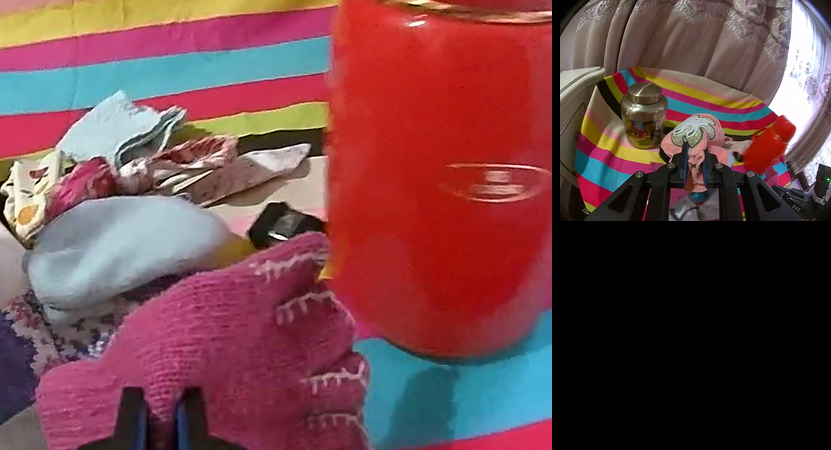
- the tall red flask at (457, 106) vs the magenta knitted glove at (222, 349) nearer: the magenta knitted glove
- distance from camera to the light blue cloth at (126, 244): 262 mm
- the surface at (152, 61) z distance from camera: 540 mm
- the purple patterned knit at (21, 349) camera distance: 227 mm
